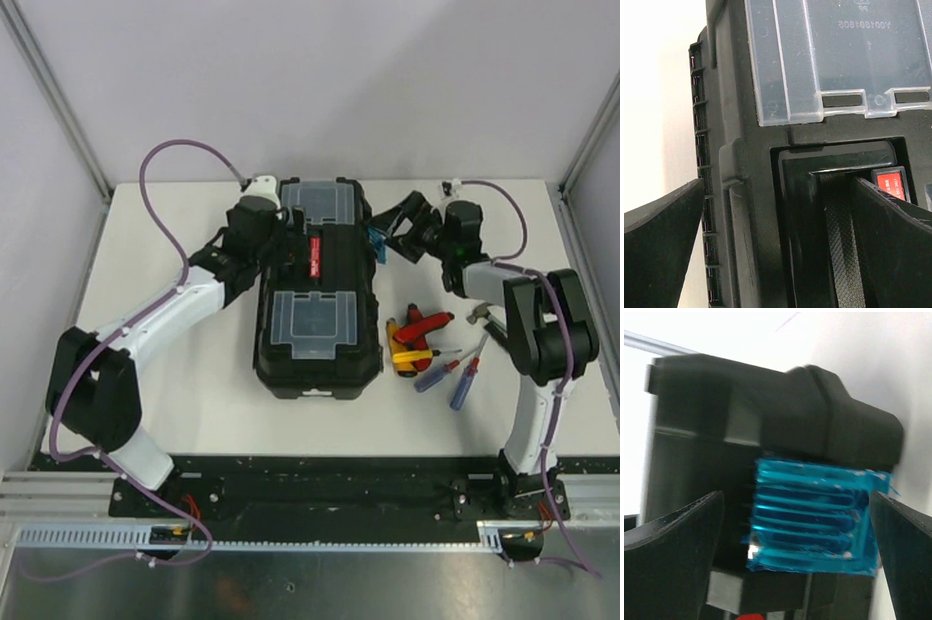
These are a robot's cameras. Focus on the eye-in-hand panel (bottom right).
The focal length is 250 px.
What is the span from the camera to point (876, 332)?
0.957 ft

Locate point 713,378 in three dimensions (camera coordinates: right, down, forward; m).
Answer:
(-0.043, -0.059, 0.174)

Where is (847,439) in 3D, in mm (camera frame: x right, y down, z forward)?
(53, -20, 187)

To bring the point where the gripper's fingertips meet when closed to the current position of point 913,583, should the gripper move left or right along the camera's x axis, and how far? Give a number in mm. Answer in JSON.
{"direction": "right", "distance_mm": 40}

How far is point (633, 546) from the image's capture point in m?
0.075

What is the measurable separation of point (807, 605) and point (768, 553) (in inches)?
2.49

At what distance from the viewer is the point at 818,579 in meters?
0.188

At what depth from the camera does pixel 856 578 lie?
23.8 centimetres

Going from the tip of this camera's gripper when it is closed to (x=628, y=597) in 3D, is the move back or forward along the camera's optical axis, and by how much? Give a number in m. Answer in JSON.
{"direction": "back", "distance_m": 0.077}

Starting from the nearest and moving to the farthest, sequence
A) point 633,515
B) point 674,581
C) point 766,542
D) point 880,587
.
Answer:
point 674,581
point 766,542
point 880,587
point 633,515

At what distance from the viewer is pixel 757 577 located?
16.6 centimetres

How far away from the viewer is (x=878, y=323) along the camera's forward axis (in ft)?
0.943

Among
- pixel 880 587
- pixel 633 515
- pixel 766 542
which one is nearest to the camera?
pixel 766 542

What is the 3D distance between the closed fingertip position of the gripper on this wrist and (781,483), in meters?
0.017

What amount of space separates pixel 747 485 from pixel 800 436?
5.0 centimetres

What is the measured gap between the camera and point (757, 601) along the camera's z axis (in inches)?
6.56

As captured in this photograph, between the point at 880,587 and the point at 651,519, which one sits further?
the point at 880,587

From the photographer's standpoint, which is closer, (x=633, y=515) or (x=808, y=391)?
(x=808, y=391)

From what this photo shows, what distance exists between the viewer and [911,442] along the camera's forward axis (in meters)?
0.231

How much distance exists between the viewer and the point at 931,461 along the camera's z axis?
0.209m

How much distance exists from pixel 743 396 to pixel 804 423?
4.6 cm

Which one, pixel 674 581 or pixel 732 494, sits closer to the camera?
pixel 674 581

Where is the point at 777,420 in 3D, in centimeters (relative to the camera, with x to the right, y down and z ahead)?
(0.0, -3.1, 17.1)

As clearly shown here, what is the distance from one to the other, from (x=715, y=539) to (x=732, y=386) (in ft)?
0.329

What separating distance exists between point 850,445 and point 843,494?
0.046 m

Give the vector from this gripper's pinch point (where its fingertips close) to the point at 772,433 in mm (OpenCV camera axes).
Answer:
(-14, -40, 21)

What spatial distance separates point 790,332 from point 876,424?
0.399 metres
